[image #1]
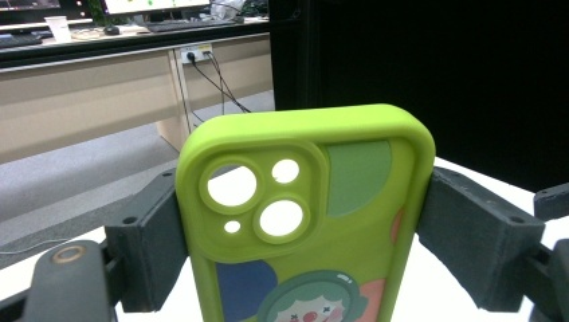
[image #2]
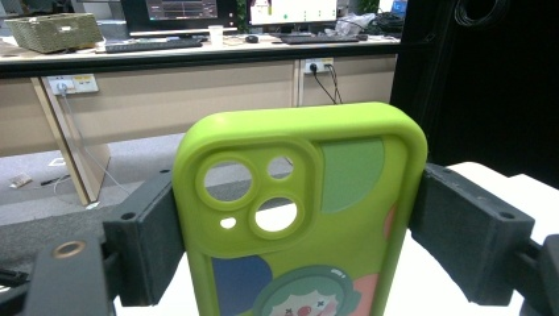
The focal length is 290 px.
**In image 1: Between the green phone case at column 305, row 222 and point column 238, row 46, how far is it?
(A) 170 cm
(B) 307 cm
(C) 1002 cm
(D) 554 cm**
(A) 170 cm

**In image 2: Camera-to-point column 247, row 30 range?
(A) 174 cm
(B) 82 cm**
(A) 174 cm

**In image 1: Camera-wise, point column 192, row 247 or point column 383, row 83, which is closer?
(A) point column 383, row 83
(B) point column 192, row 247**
(B) point column 192, row 247

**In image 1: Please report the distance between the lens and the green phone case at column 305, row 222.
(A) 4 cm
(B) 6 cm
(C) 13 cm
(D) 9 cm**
(D) 9 cm

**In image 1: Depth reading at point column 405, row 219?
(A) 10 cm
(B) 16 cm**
(A) 10 cm

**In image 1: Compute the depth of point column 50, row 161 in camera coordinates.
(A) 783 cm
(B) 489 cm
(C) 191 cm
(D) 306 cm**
(C) 191 cm

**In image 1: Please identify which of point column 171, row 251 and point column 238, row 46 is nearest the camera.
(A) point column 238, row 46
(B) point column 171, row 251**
(B) point column 171, row 251

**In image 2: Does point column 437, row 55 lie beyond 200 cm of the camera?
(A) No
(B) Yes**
(A) No

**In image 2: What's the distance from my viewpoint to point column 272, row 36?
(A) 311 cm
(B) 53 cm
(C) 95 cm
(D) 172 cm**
(D) 172 cm

